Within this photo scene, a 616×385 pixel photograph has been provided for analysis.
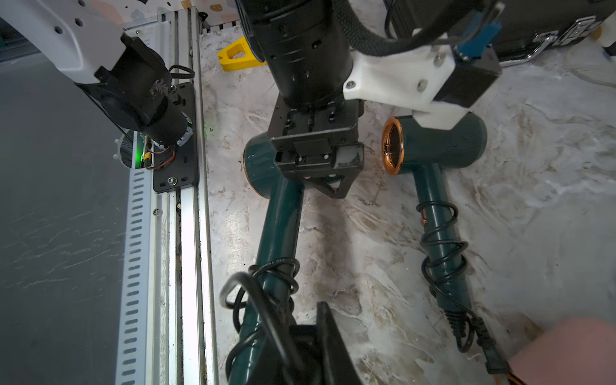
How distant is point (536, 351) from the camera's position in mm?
220

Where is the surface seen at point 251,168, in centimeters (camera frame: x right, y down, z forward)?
(-5.3, -2.2, 21.9)

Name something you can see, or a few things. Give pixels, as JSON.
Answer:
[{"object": "black cord", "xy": [263, 311]}]

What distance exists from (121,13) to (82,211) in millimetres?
421

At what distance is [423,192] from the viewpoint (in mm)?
278

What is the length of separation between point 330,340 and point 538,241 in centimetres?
37.3

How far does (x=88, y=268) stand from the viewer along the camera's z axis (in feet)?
1.05

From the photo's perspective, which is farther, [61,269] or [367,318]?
[61,269]

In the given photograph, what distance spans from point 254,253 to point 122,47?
275mm

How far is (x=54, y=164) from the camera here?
0.38 metres

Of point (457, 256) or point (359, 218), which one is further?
point (359, 218)

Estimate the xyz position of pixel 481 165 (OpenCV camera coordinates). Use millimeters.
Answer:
(269, -36, 325)

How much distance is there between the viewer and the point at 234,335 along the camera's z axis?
0.919 ft

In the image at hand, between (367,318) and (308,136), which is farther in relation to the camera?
(367,318)

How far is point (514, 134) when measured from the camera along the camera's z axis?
33.7 centimetres

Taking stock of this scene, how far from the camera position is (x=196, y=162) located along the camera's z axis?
36.0 centimetres

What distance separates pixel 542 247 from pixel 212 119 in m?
0.53

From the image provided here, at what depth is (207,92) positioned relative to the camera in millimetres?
413
